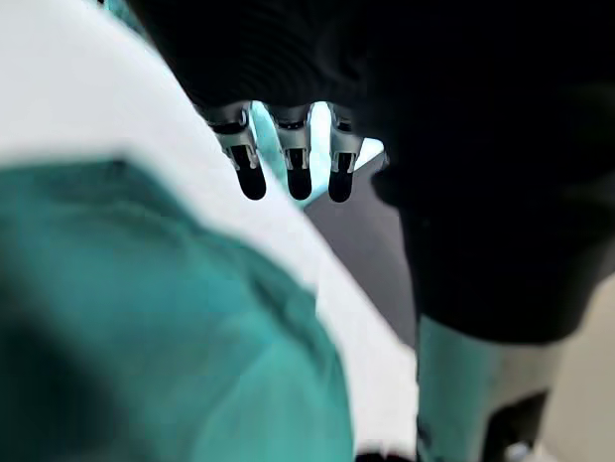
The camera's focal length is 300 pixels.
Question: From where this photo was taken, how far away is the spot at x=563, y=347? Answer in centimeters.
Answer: 11.0cm

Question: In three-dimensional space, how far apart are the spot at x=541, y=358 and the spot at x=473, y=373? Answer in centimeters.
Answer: 2.7cm

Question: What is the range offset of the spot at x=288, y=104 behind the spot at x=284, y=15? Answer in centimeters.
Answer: 2.2cm

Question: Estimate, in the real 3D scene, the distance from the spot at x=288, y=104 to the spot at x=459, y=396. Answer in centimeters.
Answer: 14.1cm

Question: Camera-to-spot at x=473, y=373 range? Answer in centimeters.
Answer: 12.4cm

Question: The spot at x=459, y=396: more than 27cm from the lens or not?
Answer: no

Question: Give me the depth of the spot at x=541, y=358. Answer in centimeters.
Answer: 10.6cm

